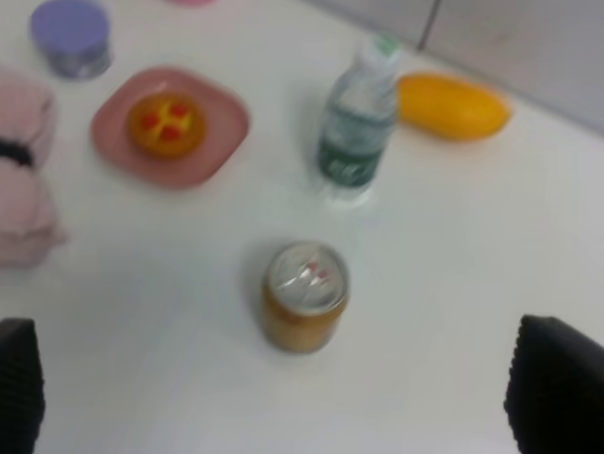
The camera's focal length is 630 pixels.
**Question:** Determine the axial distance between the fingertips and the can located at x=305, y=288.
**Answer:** About 0.295 metres

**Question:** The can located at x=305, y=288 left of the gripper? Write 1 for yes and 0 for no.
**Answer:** 0

